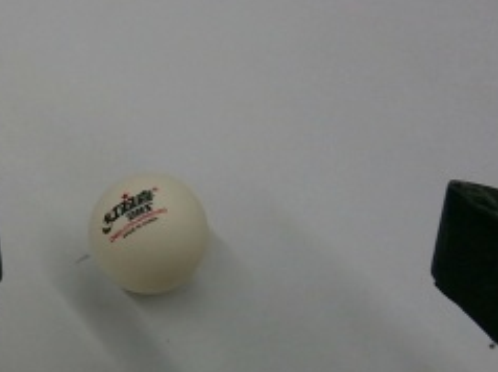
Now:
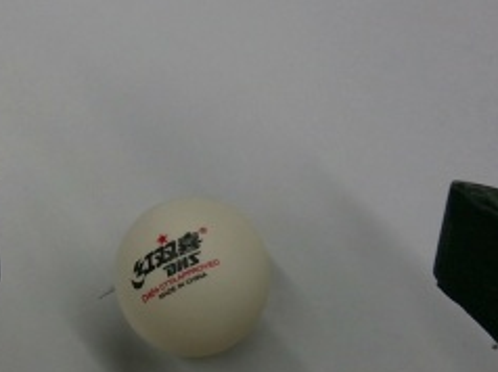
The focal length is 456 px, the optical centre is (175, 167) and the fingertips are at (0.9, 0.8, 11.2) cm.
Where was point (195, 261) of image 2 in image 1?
[149, 209]
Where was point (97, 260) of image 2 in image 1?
[74, 234]
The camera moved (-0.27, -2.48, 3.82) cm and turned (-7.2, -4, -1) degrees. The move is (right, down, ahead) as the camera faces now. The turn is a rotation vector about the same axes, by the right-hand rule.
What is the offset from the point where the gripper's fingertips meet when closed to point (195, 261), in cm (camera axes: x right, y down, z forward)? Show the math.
In image 1: (149, 209)
Lens distortion: small
Without the rotation = (149, 209) rotated by (7.2, 4, 1) degrees = (181, 151)
Shift in y = 151 - 261 = -110 px
Pixels from centre = 151 - 167 = -16 px
Depth = (focal length * move down - pixels from centre * move ahead) / shift = (456 * (-2.48) - (-16) * 3.82) / (-110) = (-1130.88 - (-61.12)) / (-110) = -1069.76 / (-110) = 9.7 cm
Right of the camera = (x - centre x) * depth / focal length = (195 - 175) * 9.7 / 456 = 0.4 cm
Down from the camera = (y - centre y) * depth / focal length = (261 - 167) * 9.7 / 456 = 2.0 cm
From the fingertips = (right, down, depth) - fingertips = (0.4, 2.0, 9.7) - (0.9, 0.8, 11.2) = (-0.5, 1.2, -1.5) cm
Between the fingers? yes
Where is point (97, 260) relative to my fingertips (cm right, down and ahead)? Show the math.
In image 1: (74, 234)
Lens distortion: small
Without the rotation = (74, 234) rotated by (7.2, 4, 1) degrees = (107, 174)
Shift in y = 174 - 260 = -86 px
Pixels from centre = 174 - 167 = 7 px
Depth = (focal length * move down - pixels from centre * move ahead) / shift = (456 * (-2.48) - 7 * 3.82) / (-86) = (-1130.88 - 26.74) / (-86) = -1157.62 / (-86) = 13.5 cm
Right of the camera = (x - centre x) * depth / focal length = (97 - 175) * 13.5 / 456 = -2.3 cm
Down from the camera = (y - centre y) * depth / focal length = (260 - 167) * 13.5 / 456 = 2.8 cm
From the fingertips = (right, down, depth) - fingertips = (-2.3, 2.8, 13.5) - (0.9, 0.8, 11.2) = (-3.2, 2.0, 2.3) cm
Between the fingers? no
